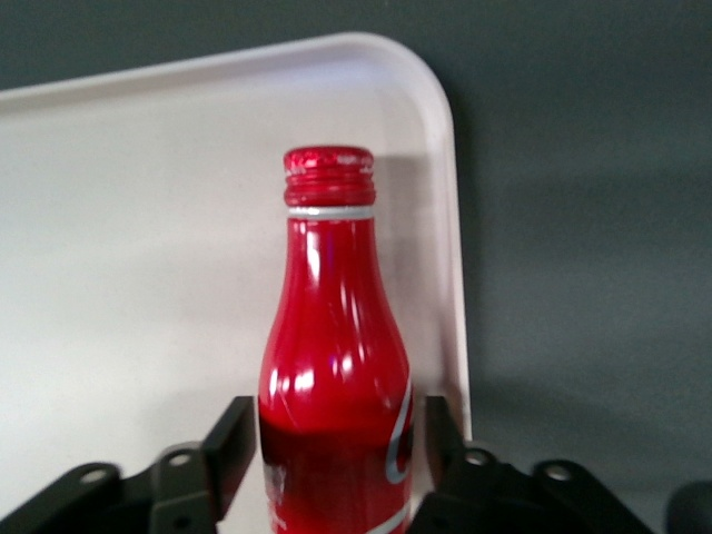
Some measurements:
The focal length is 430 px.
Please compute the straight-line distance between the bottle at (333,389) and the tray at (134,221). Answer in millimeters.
around 128 mm
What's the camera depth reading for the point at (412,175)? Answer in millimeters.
around 172 mm
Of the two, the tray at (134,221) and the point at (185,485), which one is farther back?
the tray at (134,221)
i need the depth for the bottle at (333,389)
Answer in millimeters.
around 130 mm
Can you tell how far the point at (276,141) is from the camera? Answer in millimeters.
around 179 mm
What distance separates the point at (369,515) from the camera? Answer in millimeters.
around 139 mm
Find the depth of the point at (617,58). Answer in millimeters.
around 157 mm
